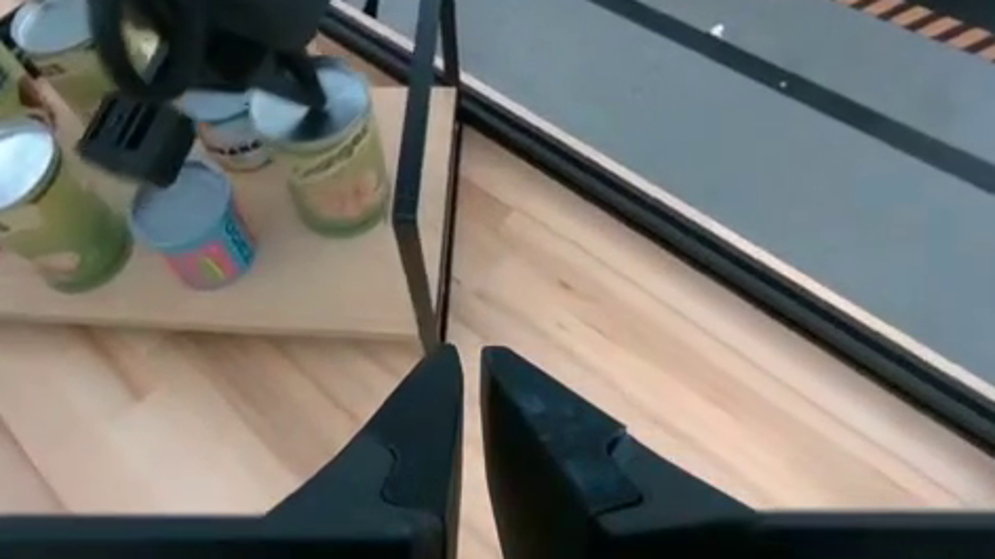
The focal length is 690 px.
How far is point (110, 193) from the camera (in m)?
0.496
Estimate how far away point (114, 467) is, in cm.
44.1
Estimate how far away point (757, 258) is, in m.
0.448
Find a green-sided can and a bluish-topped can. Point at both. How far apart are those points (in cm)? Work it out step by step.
Green-sided can: pixel (329, 150), depth: about 38.0 cm
Bluish-topped can: pixel (190, 226), depth: about 40.8 cm
Offset in the image plane: about 9.5 cm
Depth offset = 40.8 - 38.0 = 2.8 cm
Straight-line distance = sqrt(offset in the image plane^2 + depth offset^2) = sqrt(9.5^2 + 2.8^2) = 9.9 cm
